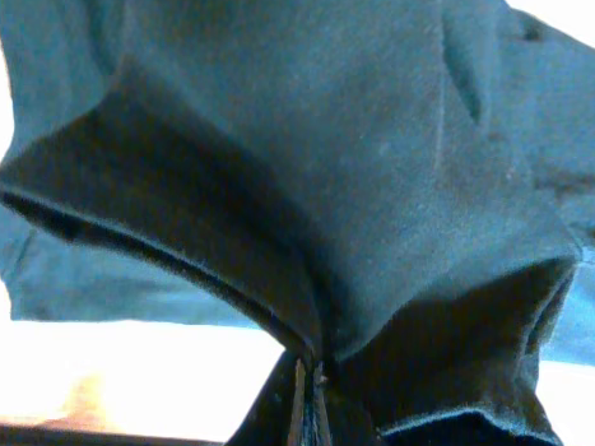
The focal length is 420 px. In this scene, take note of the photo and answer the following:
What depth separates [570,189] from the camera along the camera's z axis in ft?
0.772

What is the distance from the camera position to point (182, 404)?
0.362 metres

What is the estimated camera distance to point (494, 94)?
201mm

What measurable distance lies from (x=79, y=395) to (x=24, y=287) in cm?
13.8

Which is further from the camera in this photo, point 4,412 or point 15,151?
point 4,412

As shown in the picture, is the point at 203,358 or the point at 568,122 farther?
the point at 203,358

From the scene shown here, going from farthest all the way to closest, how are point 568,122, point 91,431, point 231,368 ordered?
1. point 91,431
2. point 231,368
3. point 568,122

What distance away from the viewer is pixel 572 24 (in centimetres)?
18.5

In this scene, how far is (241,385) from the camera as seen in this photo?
350mm

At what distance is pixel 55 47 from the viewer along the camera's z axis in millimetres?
181

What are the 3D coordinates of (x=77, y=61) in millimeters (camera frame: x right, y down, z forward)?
(-96, -71, 183)

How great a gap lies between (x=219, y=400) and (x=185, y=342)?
0.086 metres

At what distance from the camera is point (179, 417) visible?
1.229 ft

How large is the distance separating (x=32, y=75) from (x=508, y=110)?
22.7 centimetres

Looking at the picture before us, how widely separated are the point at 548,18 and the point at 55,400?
0.426m

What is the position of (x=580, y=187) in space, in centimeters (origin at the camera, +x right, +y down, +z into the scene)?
(16.6, -2.1, 23.5)

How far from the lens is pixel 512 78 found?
199 mm

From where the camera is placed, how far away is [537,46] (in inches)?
7.55

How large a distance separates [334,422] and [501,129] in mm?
197

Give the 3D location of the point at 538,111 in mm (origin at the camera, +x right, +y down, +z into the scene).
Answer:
(125, -58, 210)

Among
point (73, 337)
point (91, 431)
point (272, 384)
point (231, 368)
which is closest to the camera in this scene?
point (272, 384)

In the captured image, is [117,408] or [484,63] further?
[117,408]
